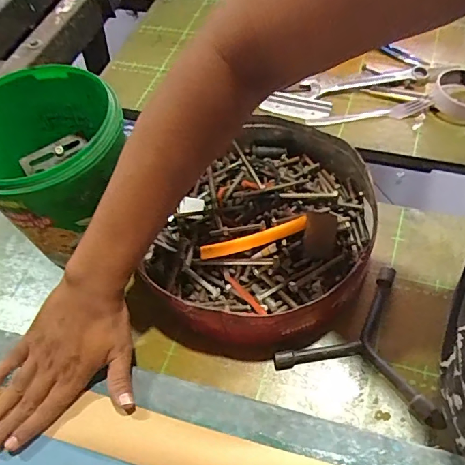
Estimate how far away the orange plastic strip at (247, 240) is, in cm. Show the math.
Edge pixels: (199, 257), (307, 223)
Actual span across the view ≈ 12.4 cm
Apparent span = √((307 - 199)² + (257 - 223)²) = 113 px
Focal length ≈ 450 px
Distance = focal length · actual span / apparent span = 450 · 12.4 / 113 = 49.4 cm
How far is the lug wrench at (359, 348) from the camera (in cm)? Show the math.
Edge pixels: (382, 267), (435, 430)
Actual span across the view ≈ 17.7 cm
Apparent span = √((435 - 382)² + (430 - 267)²) = 171 px
Distance = focal length · actual span / apparent span = 450 · 17.7 / 171 = 46.6 cm
